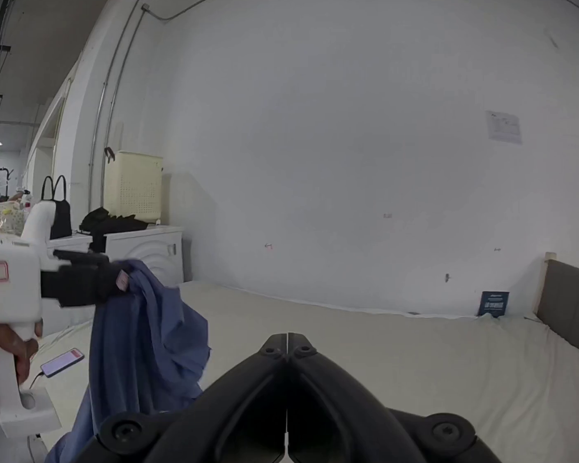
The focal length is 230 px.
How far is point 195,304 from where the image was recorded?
1027 mm

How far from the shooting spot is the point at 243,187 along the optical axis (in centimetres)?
138.7

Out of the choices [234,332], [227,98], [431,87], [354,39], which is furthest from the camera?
[227,98]

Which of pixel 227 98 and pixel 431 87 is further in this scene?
pixel 227 98

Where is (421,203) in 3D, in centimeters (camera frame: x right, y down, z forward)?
(64.2, -13.7, 101.3)

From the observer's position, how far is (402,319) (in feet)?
3.062

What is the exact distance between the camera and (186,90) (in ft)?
5.102

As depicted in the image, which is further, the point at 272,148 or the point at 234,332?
the point at 272,148

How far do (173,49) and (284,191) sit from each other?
1939 mm

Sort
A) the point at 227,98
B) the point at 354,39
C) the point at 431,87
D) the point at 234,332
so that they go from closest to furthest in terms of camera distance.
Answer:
the point at 234,332 → the point at 431,87 → the point at 354,39 → the point at 227,98

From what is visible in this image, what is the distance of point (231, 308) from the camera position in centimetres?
101.8

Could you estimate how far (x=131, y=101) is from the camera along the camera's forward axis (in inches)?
64.74

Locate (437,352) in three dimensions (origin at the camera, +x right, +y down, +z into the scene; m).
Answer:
(0.519, 0.418, 0.634)

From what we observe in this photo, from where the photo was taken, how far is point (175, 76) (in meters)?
1.610

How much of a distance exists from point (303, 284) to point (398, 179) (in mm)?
747

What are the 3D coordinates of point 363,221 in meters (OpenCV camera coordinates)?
(0.371, -0.051, 1.133)

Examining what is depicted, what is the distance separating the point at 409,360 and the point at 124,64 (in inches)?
114.58

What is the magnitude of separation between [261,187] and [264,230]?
0.823ft

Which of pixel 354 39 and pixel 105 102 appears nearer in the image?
pixel 354 39

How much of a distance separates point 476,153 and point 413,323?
34.63 inches

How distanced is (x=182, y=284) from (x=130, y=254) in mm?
363

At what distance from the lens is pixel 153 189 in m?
1.441

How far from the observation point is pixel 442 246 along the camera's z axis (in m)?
0.982
